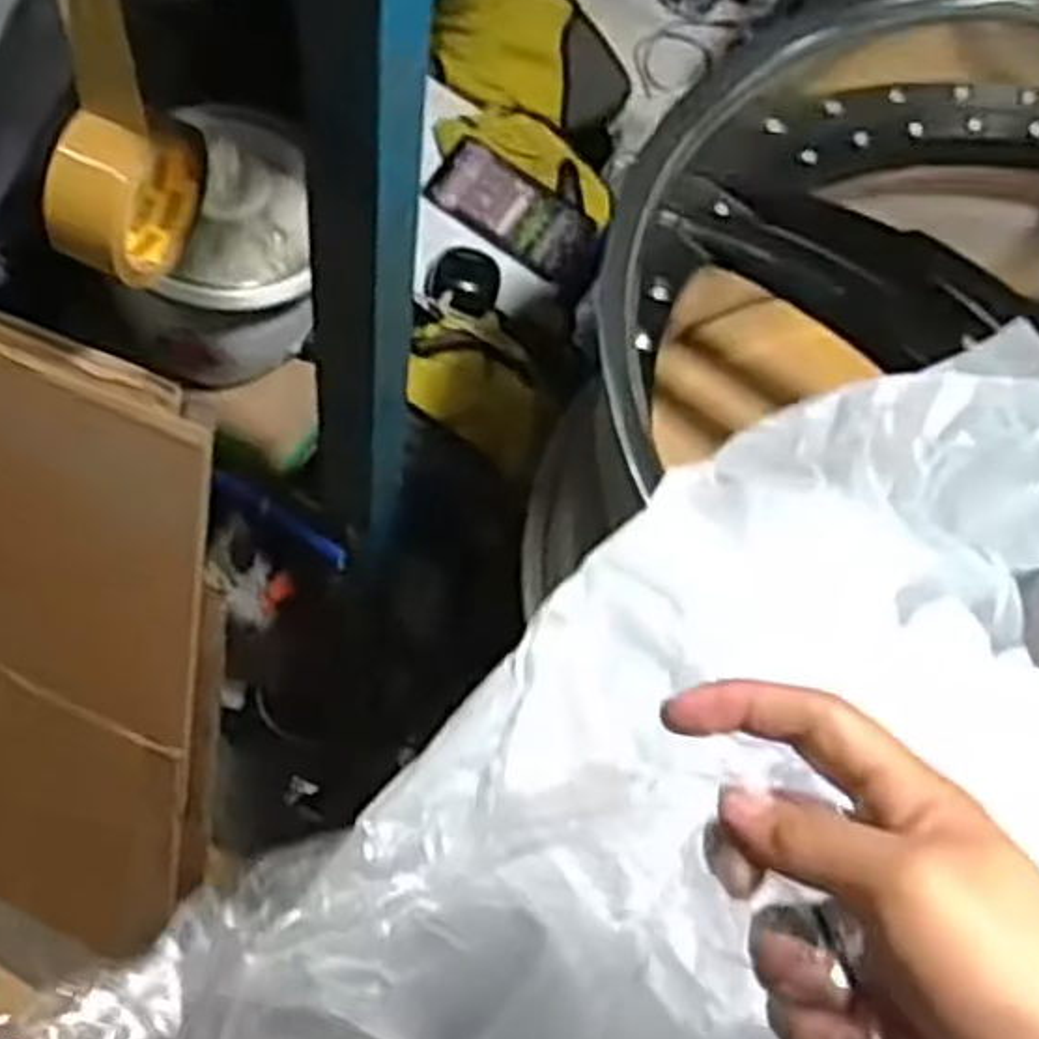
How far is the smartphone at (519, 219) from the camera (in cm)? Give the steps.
Edge pixels: (440, 164), (586, 261)
Real size across the line of sight ≈ 17.2 cm
Size in pixels = √((586 − 440)² + (261 − 164)²) = 175 px
Focal length ≈ 1200 px
Distance from the camera = focal length × real size / size in pixels = 1200 × 17.2 / 175 = 117.9 cm
